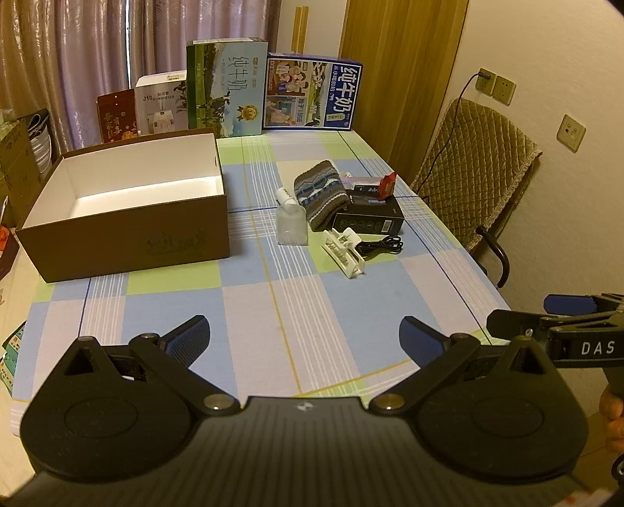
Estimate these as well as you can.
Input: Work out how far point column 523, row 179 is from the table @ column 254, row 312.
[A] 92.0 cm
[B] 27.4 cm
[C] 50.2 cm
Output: A
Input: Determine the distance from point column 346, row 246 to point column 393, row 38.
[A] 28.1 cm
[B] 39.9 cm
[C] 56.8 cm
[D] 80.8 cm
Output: D
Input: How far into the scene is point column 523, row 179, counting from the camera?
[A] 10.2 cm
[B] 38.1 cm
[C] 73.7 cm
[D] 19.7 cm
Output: C
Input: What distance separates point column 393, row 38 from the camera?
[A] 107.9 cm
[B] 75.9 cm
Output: B
